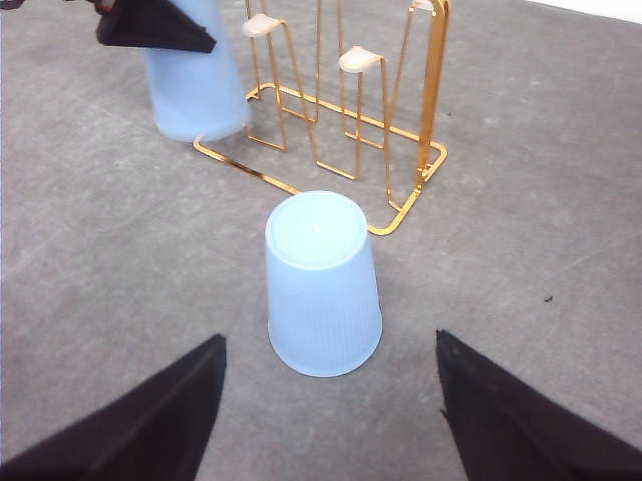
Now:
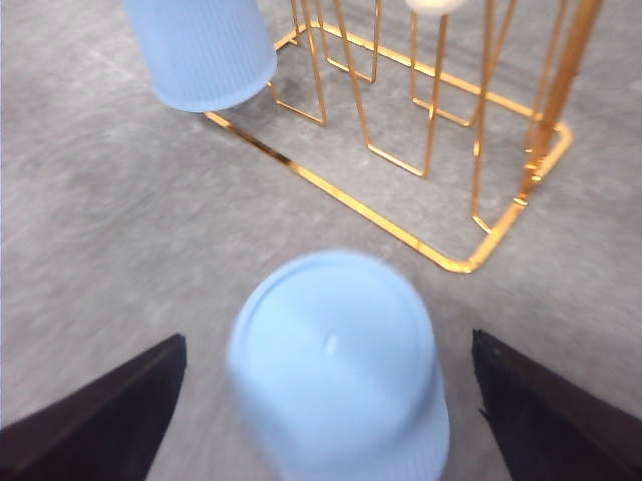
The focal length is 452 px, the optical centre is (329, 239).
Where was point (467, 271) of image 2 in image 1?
[387, 234]
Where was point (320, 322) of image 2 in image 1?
[309, 222]
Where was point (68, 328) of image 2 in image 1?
[110, 292]
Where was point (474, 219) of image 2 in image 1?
[390, 204]
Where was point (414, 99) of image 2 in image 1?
[345, 133]
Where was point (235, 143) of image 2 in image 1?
[219, 166]
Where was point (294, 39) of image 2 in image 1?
[255, 95]
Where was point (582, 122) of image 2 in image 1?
[453, 144]
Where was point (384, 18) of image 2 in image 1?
[321, 81]
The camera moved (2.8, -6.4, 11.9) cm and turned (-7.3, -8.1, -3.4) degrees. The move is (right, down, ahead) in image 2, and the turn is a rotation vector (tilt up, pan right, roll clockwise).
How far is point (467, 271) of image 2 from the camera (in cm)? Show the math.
In image 1: (387, 234)
Lens distortion: small
Without the rotation = (387, 234) rotated by (7.3, 8.1, 3.4) degrees = (456, 181)
Shift in y = 181 - 271 = -90 px
Pixels from centre = 181 - 239 = -58 px
Depth = (focal length * move down - pixels from centre * move ahead) / shift = (452 * (-6.4) - (-58) * 11.9) / (-90) = (-2892.8 - (-690.2)) / (-90) = -2202.6 / (-90) = 24.5 cm
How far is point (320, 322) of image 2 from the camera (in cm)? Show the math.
In image 1: (309, 222)
Lens distortion: small
Without the rotation = (309, 222) rotated by (7.3, 8.1, 3.4) degrees = (376, 164)
Shift in y = 164 - 322 = -158 px
Pixels from centre = 164 - 239 = -75 px
Depth = (focal length * move down - pixels from centre * move ahead) / shift = (452 * (-6.4) - (-75) * 11.9) / (-158) = (-2892.8 - (-892.5)) / (-158) = -2000.3 / (-158) = 12.7 cm
